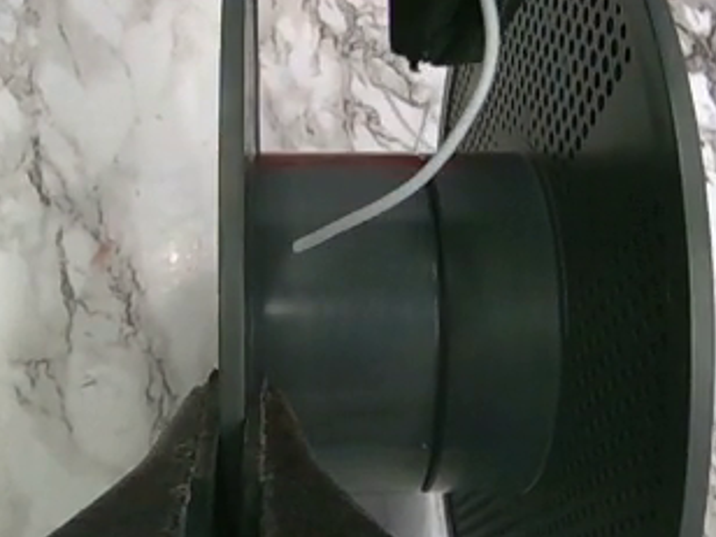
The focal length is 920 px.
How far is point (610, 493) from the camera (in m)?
0.151
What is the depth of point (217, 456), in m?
0.115
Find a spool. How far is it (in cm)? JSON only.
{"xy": [498, 345], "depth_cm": 17.9}
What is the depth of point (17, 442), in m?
0.292
